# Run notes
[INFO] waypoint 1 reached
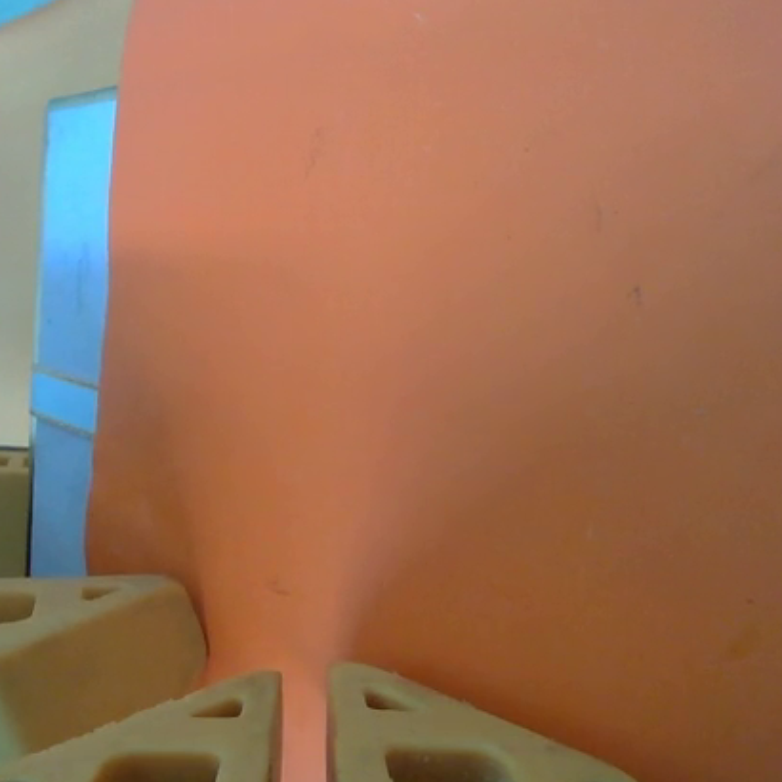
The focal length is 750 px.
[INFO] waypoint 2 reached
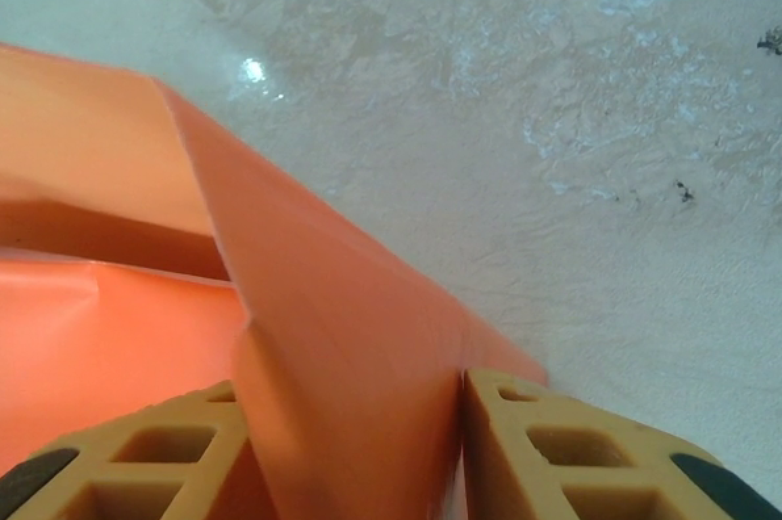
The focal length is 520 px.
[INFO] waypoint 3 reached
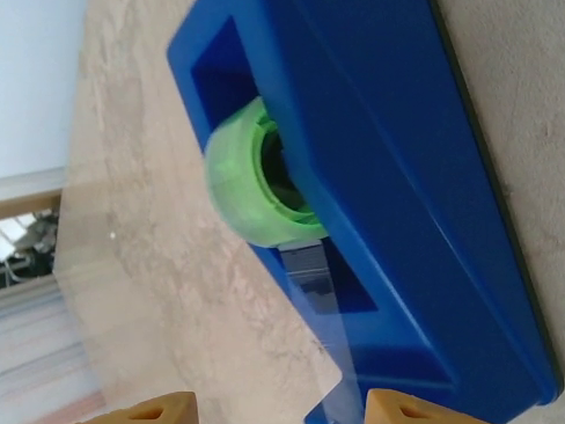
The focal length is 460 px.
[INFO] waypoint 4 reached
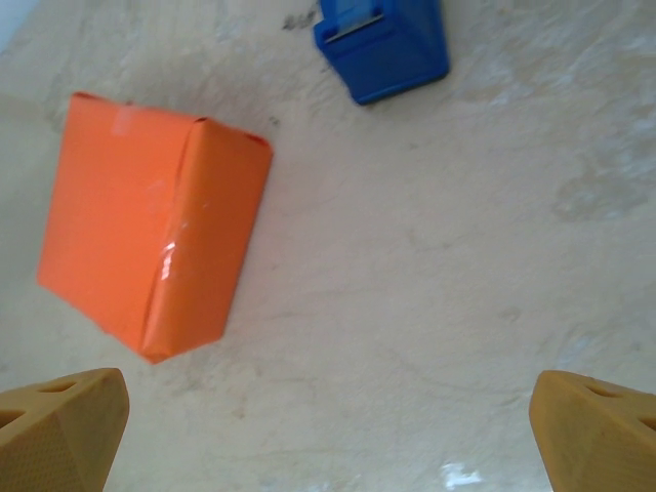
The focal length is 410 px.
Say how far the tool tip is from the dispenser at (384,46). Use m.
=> 0.172
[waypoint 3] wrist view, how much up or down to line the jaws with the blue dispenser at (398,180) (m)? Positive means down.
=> -0.034
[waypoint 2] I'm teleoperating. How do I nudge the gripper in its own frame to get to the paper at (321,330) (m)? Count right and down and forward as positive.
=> (-0.007, -0.027, -0.014)
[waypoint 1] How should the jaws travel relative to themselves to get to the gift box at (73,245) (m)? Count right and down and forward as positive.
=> (-0.042, -0.042, +0.065)
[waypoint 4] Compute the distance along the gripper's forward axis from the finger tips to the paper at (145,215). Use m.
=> 0.161
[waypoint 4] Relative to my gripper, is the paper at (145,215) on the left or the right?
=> left
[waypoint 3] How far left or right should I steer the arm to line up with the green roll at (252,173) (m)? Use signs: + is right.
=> -0.008
